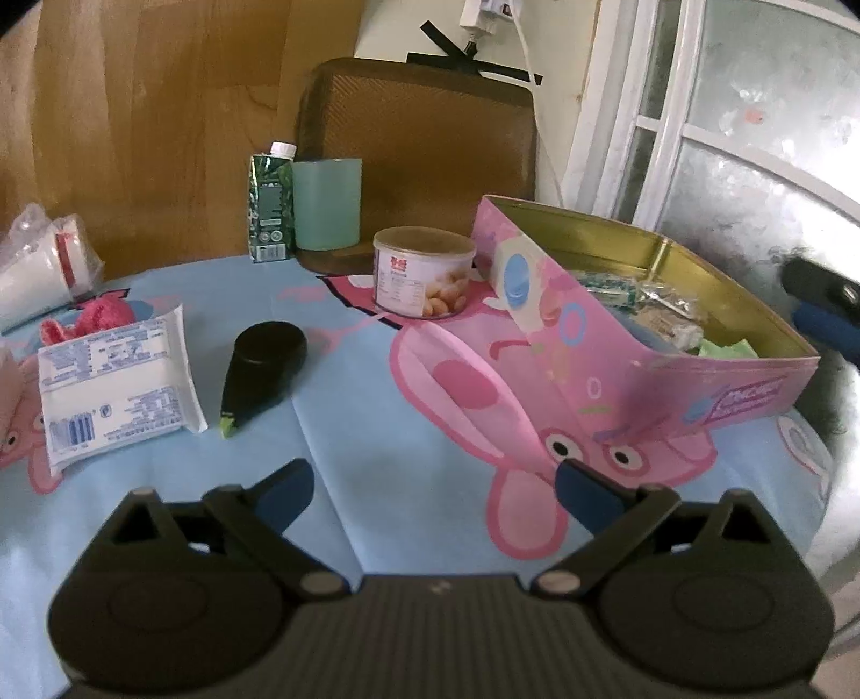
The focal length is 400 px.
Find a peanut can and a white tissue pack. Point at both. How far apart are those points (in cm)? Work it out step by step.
Peanut can: pixel (422, 272), depth ≈ 29.6 cm
White tissue pack: pixel (116, 387), depth ≈ 16.1 cm
Offset in the image plane ≈ 18.0 cm
Depth offset = 29.6 − 16.1 = 13.5 cm
Straight-line distance = √(offset in the image plane² + depth offset²) = √(18.0² + 13.5²) = 22.5 cm
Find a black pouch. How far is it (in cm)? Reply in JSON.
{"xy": [264, 371], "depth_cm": 21.5}
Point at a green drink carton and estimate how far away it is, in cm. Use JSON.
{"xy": [272, 202], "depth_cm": 37.0}
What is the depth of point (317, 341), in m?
0.269
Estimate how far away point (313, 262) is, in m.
0.387
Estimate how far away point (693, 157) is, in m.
0.439
